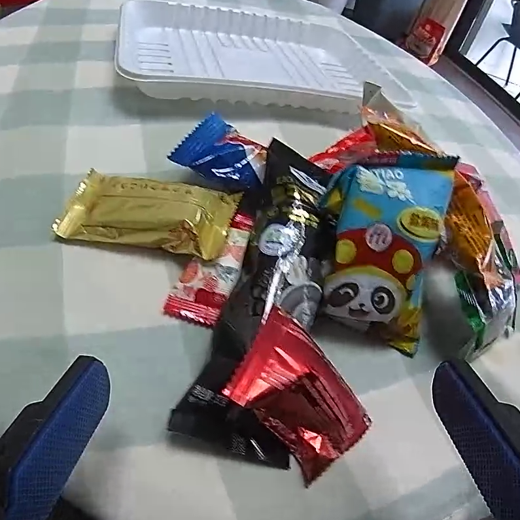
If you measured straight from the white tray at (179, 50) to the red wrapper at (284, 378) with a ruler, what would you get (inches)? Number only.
13.7
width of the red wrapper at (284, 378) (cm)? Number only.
3.6
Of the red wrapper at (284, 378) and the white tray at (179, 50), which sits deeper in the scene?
white tray
